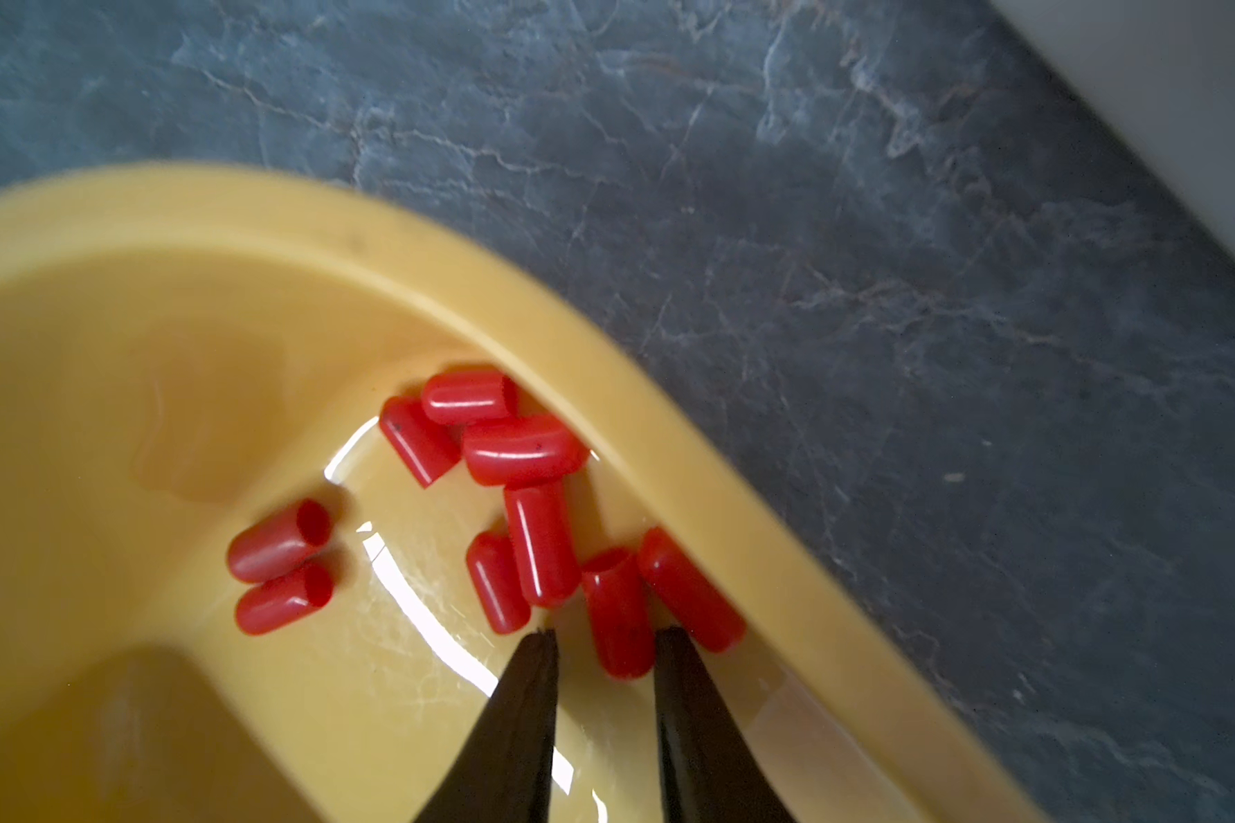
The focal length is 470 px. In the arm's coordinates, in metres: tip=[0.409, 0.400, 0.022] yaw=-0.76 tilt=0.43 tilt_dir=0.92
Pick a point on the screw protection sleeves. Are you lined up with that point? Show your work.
Screw protection sleeves: at (518, 449)
Going straight down, the gripper lands at: (607, 667)
Offset right in the picture: about -0.017 m
Offset up in the picture: about 0.043 m
Picture right, in the arm's axes = (cos(yaw), sin(yaw)) = (cos(-0.76), sin(-0.76)) = (0.725, -0.689)
Picture up, in the arm's axes = (-sin(yaw), cos(yaw)) = (0.689, 0.725)
Move = offset right * picture right + offset up * picture up = -0.017 * (0.725, -0.689) + 0.043 * (0.689, 0.725) = (0.017, 0.043) m
New position = tip + move = (0.409, 0.400) + (0.017, 0.043) = (0.426, 0.443) m
Distance to move = sqrt(0.017^2 + 0.043^2) = 0.046 m
Lined up (within 0.02 m)? 0.046 >= 0.02, so no
